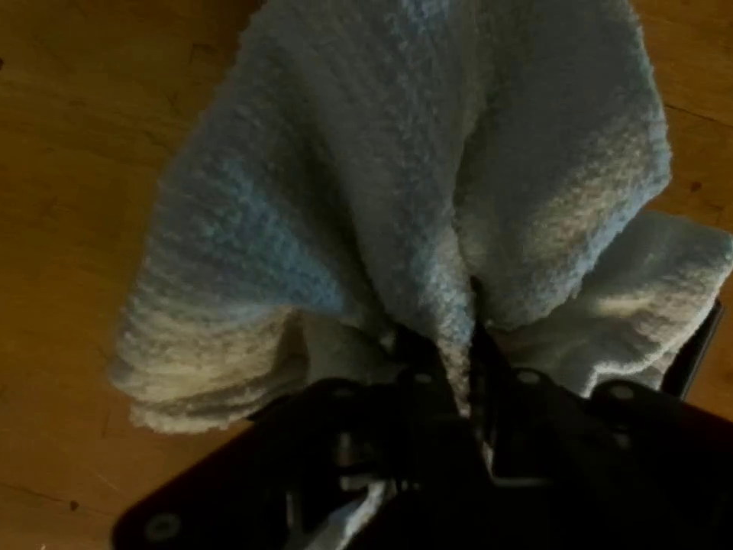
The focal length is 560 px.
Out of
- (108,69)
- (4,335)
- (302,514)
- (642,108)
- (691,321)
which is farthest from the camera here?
(4,335)

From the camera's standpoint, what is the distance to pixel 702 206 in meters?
0.30

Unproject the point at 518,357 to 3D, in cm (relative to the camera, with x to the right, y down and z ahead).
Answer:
(4.4, 2.4, 16.4)

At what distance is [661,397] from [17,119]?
0.31m

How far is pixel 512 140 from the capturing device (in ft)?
0.52

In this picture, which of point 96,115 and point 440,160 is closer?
point 440,160

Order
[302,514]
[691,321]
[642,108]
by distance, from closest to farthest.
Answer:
[302,514], [642,108], [691,321]

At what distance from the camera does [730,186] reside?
29.6 centimetres

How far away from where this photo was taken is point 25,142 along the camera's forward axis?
0.922ft

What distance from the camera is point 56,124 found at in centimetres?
28.0

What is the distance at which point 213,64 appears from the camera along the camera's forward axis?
0.28 meters

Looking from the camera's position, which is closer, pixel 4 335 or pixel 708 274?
pixel 708 274

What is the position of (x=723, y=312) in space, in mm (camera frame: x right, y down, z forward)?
(189, 20, 305)

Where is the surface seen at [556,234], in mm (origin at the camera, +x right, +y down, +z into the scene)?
(51, -11, 154)

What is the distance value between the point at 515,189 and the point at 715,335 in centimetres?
22.0

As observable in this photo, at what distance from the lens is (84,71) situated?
27.6 cm

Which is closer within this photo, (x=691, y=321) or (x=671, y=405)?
(x=671, y=405)

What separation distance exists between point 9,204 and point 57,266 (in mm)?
40

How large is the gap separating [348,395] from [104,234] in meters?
0.22

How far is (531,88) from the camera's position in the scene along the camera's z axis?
0.16 meters

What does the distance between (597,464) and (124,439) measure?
0.945ft

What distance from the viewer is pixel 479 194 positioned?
162mm
